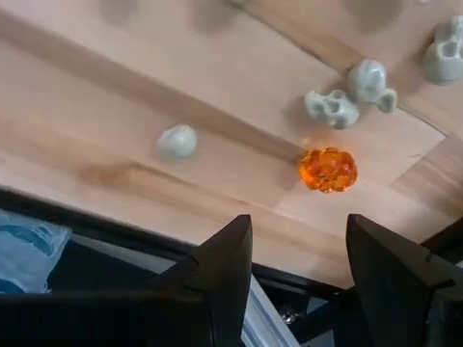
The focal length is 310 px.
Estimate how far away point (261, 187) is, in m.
0.145
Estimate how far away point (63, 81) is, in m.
0.109
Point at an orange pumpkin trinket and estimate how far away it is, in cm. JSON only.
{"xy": [327, 169], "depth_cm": 12.2}
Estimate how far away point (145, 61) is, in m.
0.103
